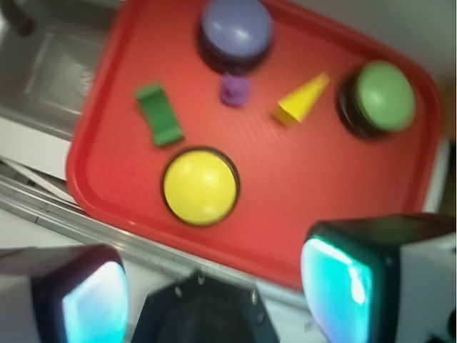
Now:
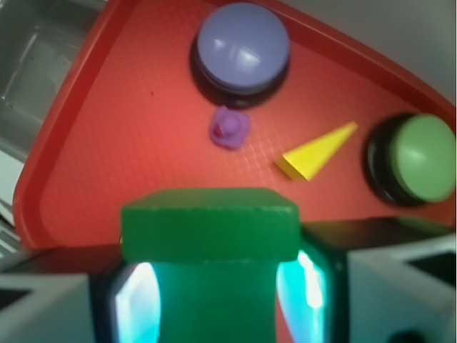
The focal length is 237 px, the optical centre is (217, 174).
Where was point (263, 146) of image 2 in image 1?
[261, 102]
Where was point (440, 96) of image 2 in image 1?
[393, 51]
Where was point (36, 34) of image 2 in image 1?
[51, 34]
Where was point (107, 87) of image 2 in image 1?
[131, 69]
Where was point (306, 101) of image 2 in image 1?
[289, 64]
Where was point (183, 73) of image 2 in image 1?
[192, 53]
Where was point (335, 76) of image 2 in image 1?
[309, 44]
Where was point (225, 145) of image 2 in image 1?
[233, 104]
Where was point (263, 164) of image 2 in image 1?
[263, 116]
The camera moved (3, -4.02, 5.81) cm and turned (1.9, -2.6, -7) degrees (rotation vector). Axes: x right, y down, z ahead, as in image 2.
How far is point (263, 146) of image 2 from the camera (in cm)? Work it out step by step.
Match in image 1: (261, 102)
Lens distortion: small
With the camera's turn undone = (261, 102) rotated by (-1.9, 2.6, 7) degrees = (280, 116)
Disparity in y = 116 − 146 = -30 px
Pixels from centre = 116 − 174 = -58 px
Depth = (focal length × move down − pixels from centre × move ahead) / disparity = (237 × (-4.02) − (-58) × 5.81) / (-30) = (-952.74 − (-336.98)) / (-30) = -615.76 / (-30) = 20.5 cm
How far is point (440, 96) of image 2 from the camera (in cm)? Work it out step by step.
Match in image 1: (393, 51)
Lens distortion: too large to triangulate
Estimated depth ≈ 19.8 cm
